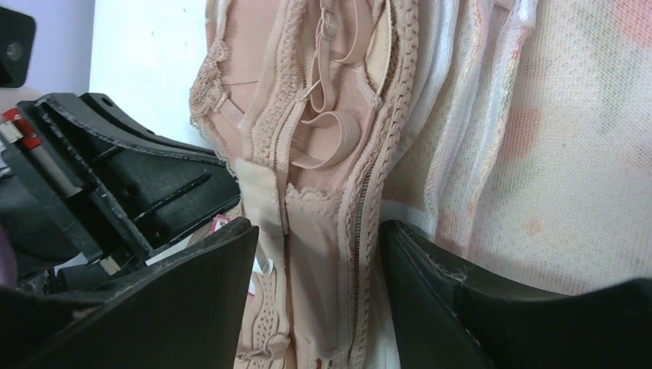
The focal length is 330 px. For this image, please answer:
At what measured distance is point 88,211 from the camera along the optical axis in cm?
17.7

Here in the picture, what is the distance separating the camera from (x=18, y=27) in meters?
0.177

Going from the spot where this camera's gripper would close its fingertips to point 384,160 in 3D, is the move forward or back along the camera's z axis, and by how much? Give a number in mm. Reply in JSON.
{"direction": "back", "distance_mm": 37}

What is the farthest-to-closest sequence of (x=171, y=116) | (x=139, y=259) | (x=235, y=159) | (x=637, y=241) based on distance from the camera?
(x=171, y=116)
(x=139, y=259)
(x=235, y=159)
(x=637, y=241)

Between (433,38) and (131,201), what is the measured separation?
174 millimetres

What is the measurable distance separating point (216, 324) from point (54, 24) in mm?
609

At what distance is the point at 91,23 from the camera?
0.517 m

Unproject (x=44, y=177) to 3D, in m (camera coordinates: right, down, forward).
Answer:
(-0.139, -0.003, 0.165)

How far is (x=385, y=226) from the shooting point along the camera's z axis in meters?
0.130

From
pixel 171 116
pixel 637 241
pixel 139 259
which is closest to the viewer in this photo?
pixel 637 241

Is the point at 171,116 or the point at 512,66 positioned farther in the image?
the point at 171,116

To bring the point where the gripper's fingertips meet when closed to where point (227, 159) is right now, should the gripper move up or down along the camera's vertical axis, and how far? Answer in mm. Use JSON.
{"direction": "up", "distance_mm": 31}

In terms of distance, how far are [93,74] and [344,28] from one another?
1.774 ft

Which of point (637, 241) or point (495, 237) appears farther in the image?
point (495, 237)

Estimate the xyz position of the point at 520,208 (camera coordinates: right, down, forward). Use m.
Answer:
(0.074, 0.009, 0.125)

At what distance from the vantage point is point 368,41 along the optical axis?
0.115m

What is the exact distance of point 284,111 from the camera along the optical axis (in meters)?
0.135

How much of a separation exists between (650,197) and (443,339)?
88mm

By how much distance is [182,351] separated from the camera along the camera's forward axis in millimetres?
71

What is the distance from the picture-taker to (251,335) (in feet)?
0.544

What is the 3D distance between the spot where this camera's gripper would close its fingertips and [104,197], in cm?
11.8

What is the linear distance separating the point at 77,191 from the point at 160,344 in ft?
0.487

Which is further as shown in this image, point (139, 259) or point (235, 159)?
point (139, 259)

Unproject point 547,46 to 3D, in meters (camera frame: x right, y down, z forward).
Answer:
(0.080, -0.049, 0.118)

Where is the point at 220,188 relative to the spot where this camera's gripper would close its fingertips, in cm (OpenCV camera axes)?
(-5.8, -1.5, 4.9)

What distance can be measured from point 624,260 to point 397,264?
7.3 centimetres

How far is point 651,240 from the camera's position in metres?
0.102
